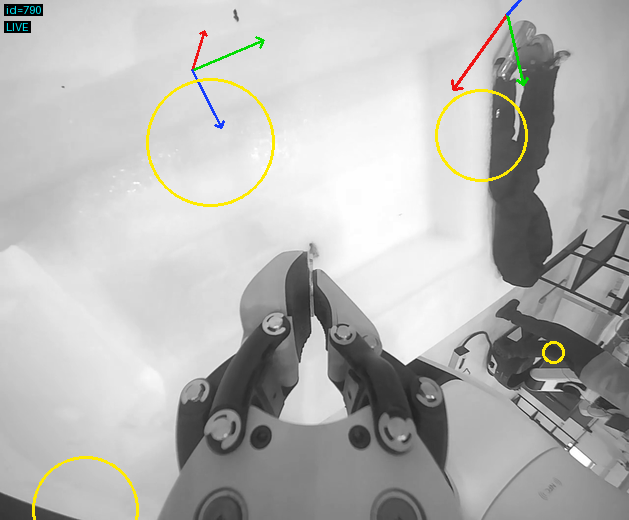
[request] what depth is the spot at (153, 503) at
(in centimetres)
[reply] approximately 22.6 centimeters
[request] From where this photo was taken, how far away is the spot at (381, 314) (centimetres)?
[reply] approximately 24.2 centimeters
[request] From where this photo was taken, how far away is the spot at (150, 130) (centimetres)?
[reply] approximately 10.3 centimeters
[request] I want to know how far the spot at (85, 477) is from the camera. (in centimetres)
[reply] approximately 17.5 centimeters
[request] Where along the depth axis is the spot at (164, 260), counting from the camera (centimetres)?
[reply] approximately 12.3 centimeters
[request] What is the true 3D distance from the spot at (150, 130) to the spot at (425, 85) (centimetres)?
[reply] approximately 16.9 centimeters
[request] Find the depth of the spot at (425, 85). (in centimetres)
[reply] approximately 15.1 centimeters
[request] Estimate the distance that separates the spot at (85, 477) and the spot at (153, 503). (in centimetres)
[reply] approximately 9.1 centimeters
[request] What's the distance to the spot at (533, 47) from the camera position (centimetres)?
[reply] approximately 14.2 centimeters
